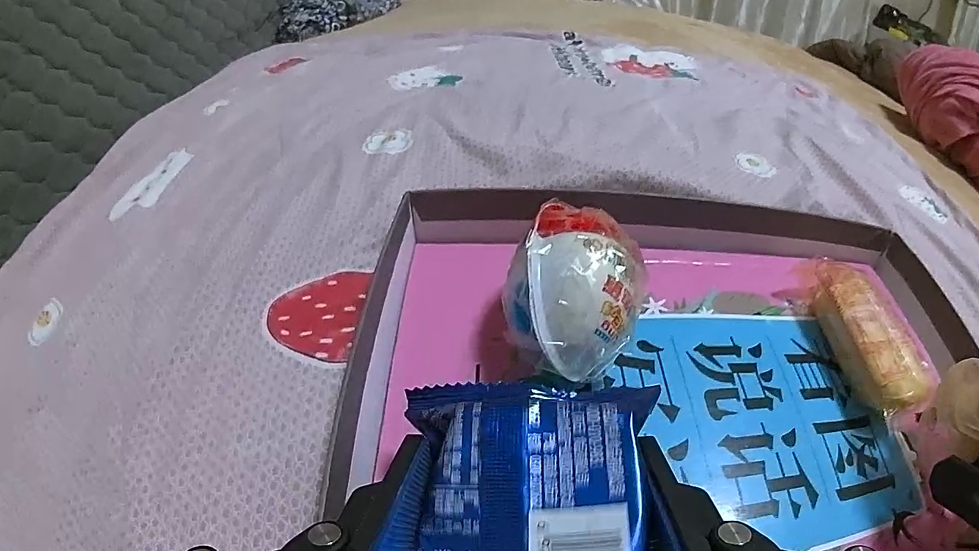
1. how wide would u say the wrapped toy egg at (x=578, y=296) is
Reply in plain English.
Somewhere near 5.0 centimetres.
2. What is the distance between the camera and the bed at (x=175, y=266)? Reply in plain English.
19.9 centimetres or so.
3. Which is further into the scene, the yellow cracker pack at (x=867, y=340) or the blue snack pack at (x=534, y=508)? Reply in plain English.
It's the yellow cracker pack.
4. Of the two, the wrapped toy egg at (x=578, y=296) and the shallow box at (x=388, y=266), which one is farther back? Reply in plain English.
The shallow box is further.
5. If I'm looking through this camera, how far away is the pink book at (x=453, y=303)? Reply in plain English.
19.7 centimetres from the camera.
